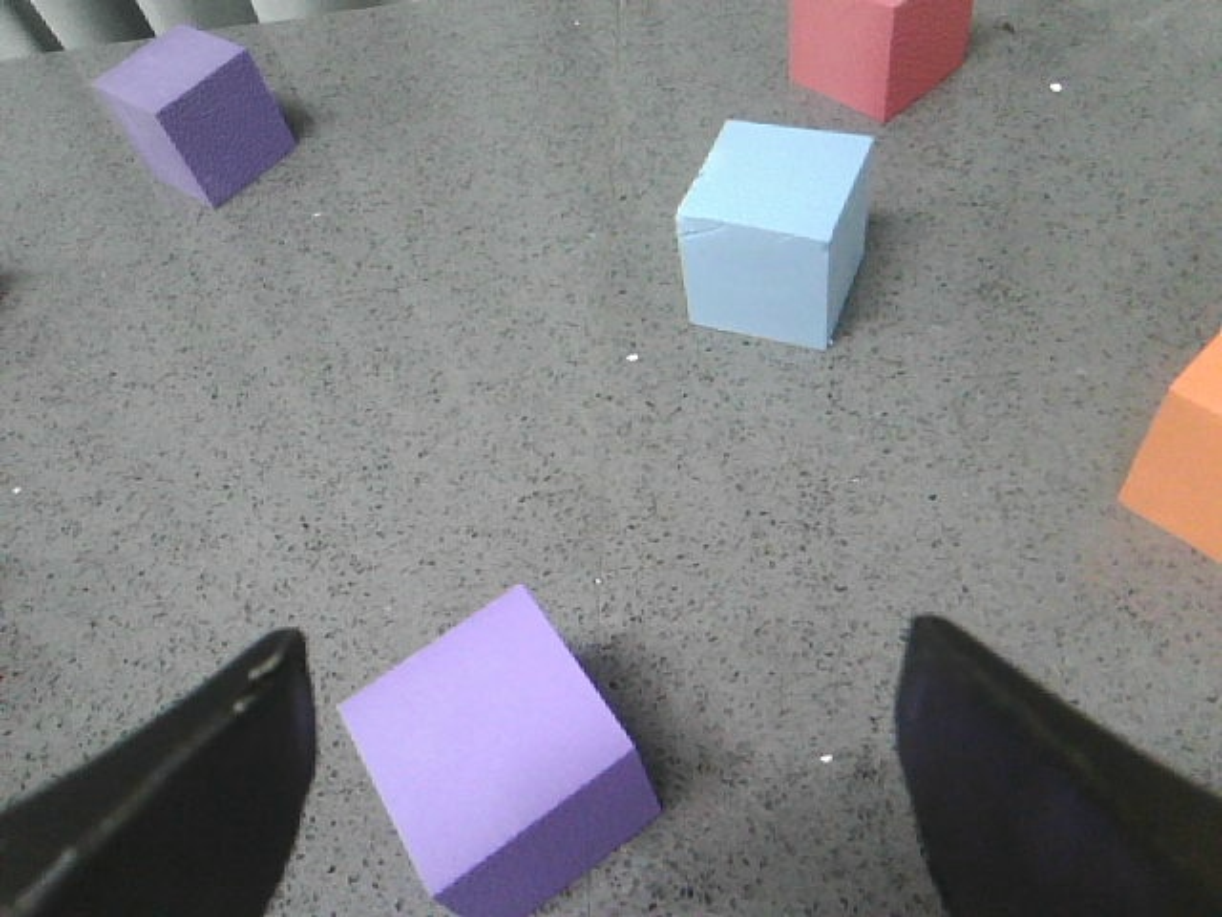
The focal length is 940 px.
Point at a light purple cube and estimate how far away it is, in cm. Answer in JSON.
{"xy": [503, 772], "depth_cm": 24.3}
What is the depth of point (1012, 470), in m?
0.338
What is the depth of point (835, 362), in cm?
38.0
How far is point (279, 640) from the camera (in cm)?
10.8
